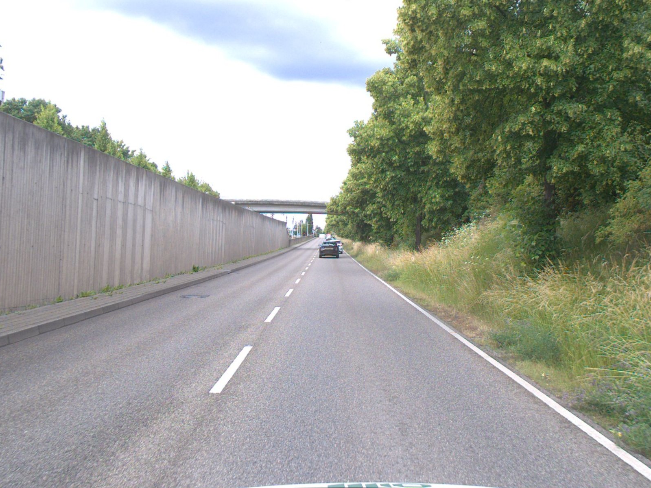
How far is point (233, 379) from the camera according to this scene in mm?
7440

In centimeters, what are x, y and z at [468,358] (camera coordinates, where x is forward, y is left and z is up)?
(881, -193, -147)

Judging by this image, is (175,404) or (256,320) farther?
(256,320)

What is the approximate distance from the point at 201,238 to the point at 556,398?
78.2 feet

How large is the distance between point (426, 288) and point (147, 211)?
29.5ft

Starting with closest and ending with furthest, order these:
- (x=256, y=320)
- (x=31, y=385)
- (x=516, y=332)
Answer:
(x=31, y=385)
(x=516, y=332)
(x=256, y=320)

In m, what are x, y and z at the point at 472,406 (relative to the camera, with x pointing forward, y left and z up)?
(6.27, -1.42, -1.48)

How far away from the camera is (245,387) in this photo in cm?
701

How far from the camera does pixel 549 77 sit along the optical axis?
451 inches

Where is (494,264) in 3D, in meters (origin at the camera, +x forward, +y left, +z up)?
(14.78, -3.82, -0.45)

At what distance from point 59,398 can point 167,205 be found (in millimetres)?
16908

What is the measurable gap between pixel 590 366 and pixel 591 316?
0.56m

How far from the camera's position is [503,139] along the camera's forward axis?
12134 mm

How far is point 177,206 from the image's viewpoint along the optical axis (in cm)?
2441

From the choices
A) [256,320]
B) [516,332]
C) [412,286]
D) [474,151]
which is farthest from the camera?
[412,286]

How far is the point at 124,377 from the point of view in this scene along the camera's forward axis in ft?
24.5

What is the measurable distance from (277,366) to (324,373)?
2.46 ft

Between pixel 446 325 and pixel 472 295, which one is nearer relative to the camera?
pixel 446 325

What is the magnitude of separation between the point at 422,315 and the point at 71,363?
25.8ft

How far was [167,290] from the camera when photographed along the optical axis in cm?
1882

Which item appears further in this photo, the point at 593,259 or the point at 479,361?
the point at 593,259

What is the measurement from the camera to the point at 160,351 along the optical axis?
924cm

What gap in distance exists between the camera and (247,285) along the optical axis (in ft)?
77.7
